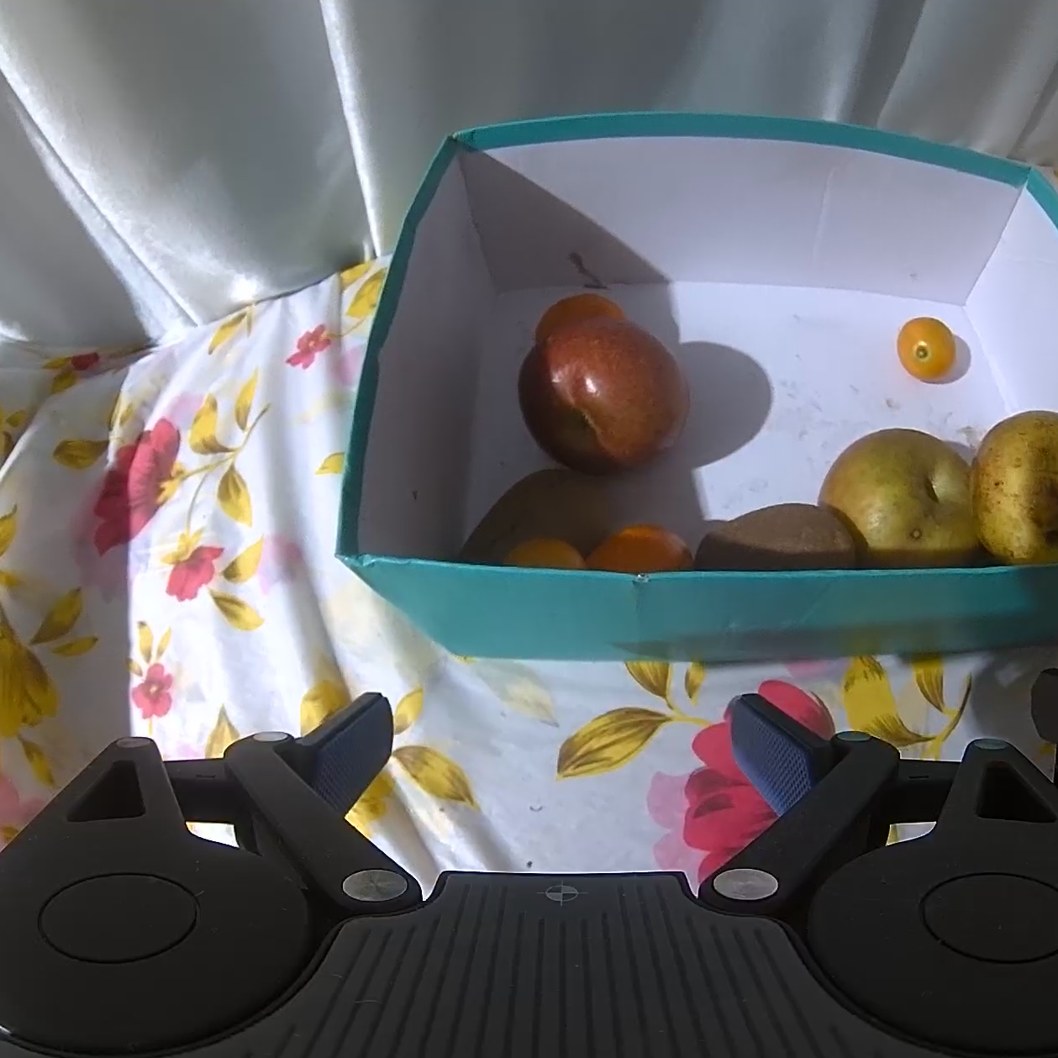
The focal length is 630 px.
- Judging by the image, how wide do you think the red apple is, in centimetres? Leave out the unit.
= 6.4
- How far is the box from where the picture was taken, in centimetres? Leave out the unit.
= 28.4
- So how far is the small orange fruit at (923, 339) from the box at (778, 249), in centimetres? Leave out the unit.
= 8.8
